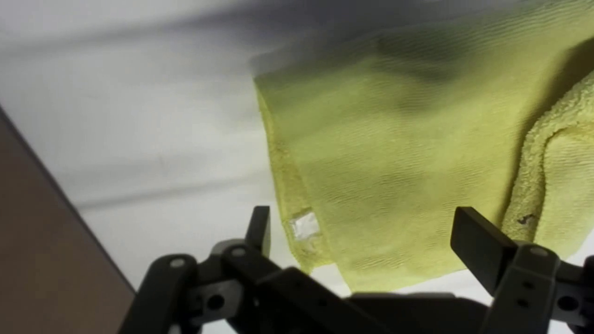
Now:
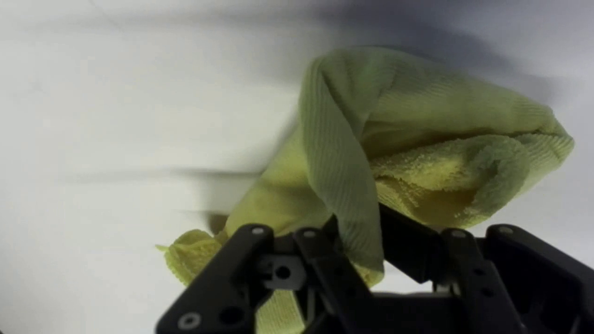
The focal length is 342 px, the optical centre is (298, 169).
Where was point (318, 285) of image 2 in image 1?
on the gripper
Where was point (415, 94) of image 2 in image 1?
out of view
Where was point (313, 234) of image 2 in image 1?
on the gripper
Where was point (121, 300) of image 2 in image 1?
hidden
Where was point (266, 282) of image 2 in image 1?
on the gripper
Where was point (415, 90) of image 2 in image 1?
out of view
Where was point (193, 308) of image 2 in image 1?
on the gripper
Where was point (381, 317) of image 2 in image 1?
on the gripper
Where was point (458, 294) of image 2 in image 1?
on the gripper
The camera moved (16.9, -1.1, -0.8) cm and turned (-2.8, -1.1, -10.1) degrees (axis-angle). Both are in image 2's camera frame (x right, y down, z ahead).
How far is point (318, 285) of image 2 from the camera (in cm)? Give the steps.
Match in image 1: it moves with the camera, so can't triangulate
Estimated depth ≈ 9.9 cm
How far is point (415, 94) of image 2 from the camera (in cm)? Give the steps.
Match in image 1: out of view, so can't triangulate
Estimated depth ≈ 15.4 cm
